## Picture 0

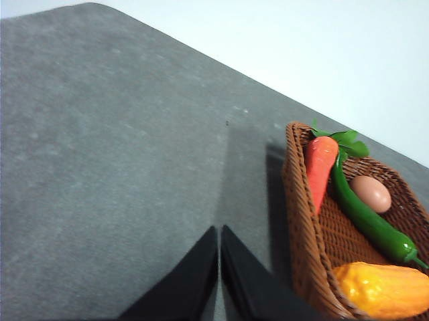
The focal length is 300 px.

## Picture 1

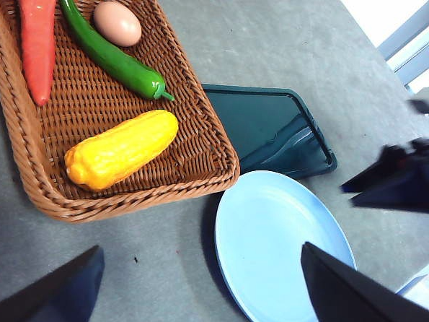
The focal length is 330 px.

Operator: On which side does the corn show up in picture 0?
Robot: Right.
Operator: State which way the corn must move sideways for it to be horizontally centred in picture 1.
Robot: Right.
